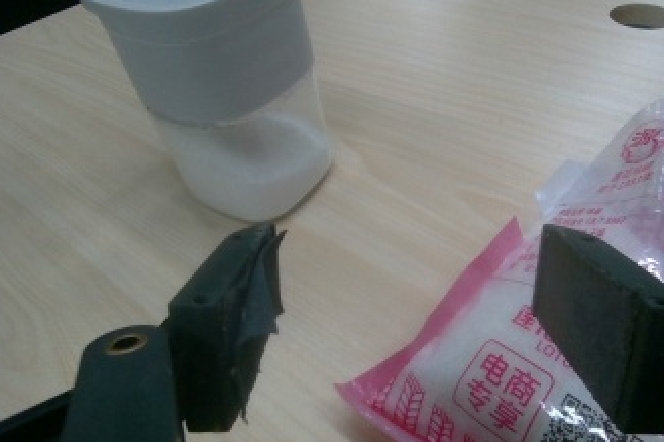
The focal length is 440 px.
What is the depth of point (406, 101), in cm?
30.1
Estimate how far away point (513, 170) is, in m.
0.247
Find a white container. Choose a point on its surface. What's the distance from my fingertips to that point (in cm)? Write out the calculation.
Where the fingertips would meet: at (401, 247), depth ≈ 11.2 cm
White container: at (210, 41), depth ≈ 16.2 cm
Ahead = object depth − fingertip depth = 16.2 − 11.2 = 5.0 cm
Right of the fingertips ≈ -6.7 cm
Down from the fingertips ≈ -7.4 cm
Straight-line distance = √(ahead² + right² + down²) = √(5.0² + (-6.7)² + (-7.4)²) = 11.2 cm
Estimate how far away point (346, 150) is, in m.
0.272
